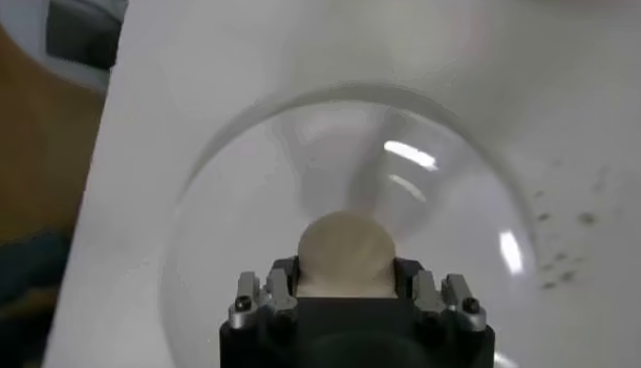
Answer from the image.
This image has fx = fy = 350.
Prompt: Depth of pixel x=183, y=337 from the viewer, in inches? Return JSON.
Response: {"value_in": 11.3}

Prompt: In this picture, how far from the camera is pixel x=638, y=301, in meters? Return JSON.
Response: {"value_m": 0.292}

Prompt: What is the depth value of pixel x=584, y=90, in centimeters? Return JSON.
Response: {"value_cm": 28.3}

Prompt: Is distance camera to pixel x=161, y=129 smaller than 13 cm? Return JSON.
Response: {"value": false}

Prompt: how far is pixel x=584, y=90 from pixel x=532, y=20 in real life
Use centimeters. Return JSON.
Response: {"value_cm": 7.4}

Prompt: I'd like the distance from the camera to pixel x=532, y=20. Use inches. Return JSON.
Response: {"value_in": 11.0}

